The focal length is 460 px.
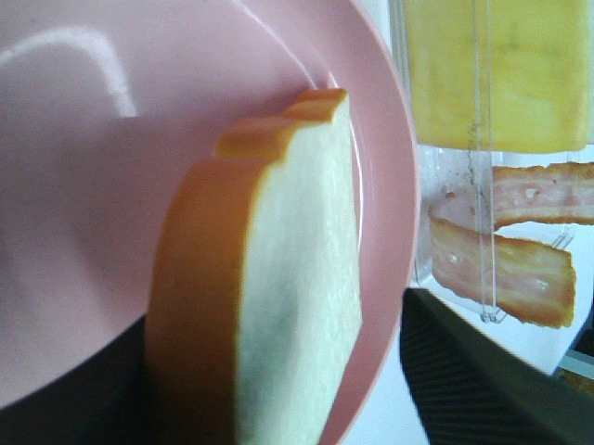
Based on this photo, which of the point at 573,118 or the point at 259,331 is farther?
the point at 573,118

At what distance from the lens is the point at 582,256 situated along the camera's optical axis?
548 mm

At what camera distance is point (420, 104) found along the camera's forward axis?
0.24 meters

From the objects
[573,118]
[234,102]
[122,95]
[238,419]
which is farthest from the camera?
[573,118]

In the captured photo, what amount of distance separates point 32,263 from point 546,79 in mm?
202

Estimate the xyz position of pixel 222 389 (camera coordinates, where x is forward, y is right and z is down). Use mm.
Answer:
(72, -11, 30)

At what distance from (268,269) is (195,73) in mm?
91

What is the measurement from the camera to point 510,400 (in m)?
0.07

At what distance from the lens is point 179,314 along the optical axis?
0.07 metres

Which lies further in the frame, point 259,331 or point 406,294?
point 406,294

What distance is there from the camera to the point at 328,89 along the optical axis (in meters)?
0.17

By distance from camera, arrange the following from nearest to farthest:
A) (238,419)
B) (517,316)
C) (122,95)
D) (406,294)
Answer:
(238,419) → (406,294) → (122,95) → (517,316)

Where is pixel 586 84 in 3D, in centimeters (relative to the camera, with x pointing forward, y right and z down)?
(18.9, 11.9, -4.8)

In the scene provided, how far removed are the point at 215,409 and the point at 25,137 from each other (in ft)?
0.30

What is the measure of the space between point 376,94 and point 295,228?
11.2 centimetres

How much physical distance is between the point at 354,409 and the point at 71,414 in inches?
6.41

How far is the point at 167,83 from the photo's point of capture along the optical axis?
0.478 feet

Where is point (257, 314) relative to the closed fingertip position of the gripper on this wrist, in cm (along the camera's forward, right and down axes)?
(-4.1, -0.6, -1.2)

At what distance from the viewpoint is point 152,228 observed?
0.15m

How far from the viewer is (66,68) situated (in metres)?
0.12

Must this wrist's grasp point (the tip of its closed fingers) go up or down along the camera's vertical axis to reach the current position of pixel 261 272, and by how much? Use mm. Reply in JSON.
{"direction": "up", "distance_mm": 19}

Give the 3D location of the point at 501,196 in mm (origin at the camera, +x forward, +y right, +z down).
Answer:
(339, 152, -5)

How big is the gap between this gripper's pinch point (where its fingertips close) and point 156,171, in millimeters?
68

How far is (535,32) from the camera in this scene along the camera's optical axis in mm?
189

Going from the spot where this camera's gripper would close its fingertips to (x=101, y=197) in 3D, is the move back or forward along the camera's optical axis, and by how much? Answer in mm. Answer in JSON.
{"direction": "forward", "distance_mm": 19}

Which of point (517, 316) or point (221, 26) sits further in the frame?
point (517, 316)

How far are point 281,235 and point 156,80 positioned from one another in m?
0.08
